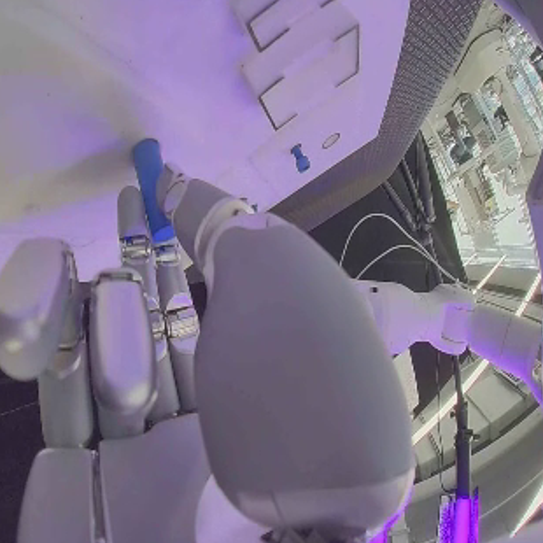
I want to know how far point (200, 60) is from the camera. Tell me briefly.
Answer: It's about 100 millimeters away.
For point (191, 93) and point (401, 212), which is farther from the camera? Tell me briefly.
Answer: Point (401, 212) is more distant.
how far away is the small blue peg seen at (151, 190) from the camera in this shot
Tell me briefly.
Answer: 114 millimeters or so.
Could you estimate how far point (207, 163) is from the camera? Tell me briefly.
Answer: 182 millimeters.
